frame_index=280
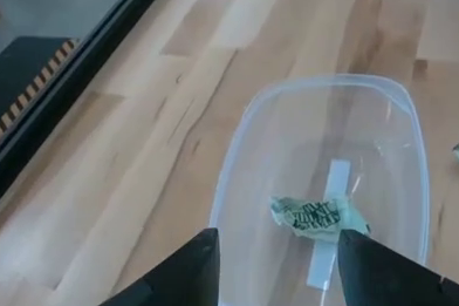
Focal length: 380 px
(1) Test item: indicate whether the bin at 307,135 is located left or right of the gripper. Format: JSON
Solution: {"value": "right"}
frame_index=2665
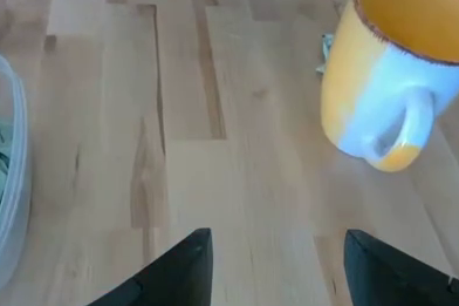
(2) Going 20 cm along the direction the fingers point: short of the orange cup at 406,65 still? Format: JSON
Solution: {"value": false}
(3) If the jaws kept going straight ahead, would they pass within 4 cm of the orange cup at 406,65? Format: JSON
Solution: {"value": false}
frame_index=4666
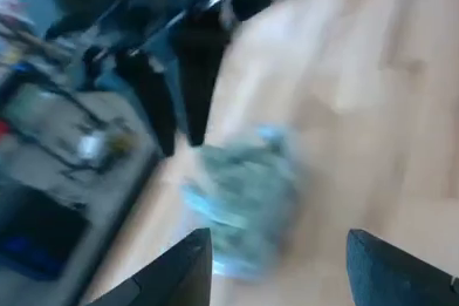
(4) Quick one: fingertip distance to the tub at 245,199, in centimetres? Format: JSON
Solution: {"value_cm": 20.7}
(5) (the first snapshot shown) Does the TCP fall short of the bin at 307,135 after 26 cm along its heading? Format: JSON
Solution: {"value": false}
